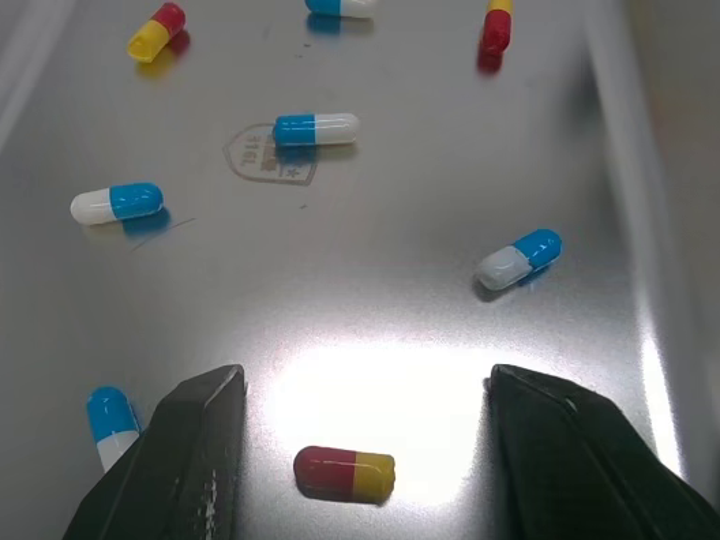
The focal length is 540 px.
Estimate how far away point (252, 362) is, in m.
0.108
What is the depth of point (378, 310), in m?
0.112
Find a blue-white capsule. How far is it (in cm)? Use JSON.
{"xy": [535, 251], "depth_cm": 11.0}
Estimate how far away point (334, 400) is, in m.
0.104
